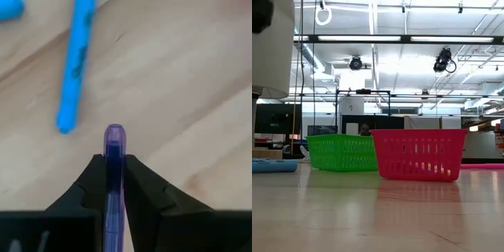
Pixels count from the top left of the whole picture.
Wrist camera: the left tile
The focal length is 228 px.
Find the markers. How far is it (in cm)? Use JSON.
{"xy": [76, 63], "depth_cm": 18.7}
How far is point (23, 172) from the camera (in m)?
0.215
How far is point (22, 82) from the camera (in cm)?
20.2
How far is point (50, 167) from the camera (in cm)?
21.7
